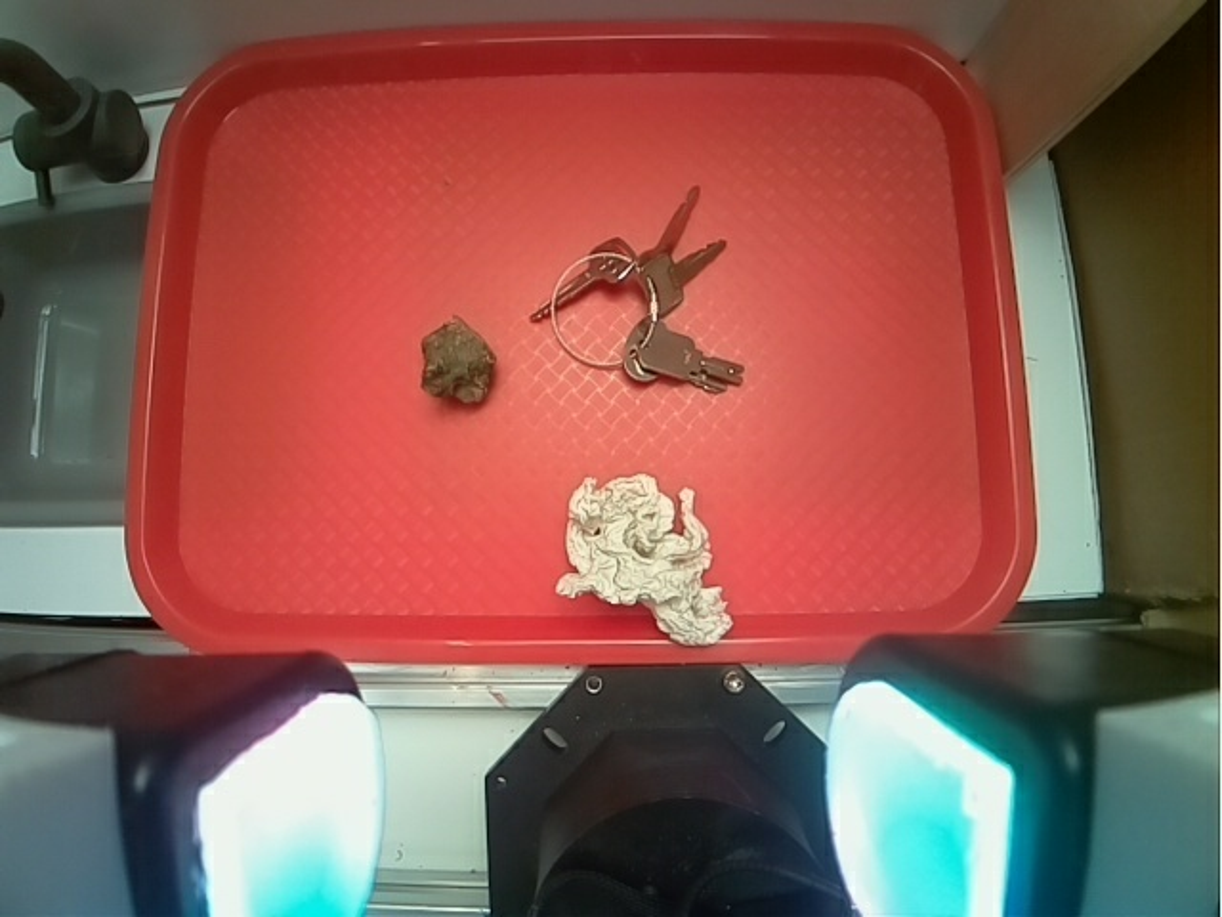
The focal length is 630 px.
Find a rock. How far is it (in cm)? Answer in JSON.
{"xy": [459, 362], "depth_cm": 27.1}
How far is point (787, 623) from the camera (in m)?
0.28
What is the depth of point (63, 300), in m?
0.31
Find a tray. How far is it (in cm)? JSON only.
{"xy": [191, 572], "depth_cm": 29.1}
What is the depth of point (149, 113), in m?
0.32
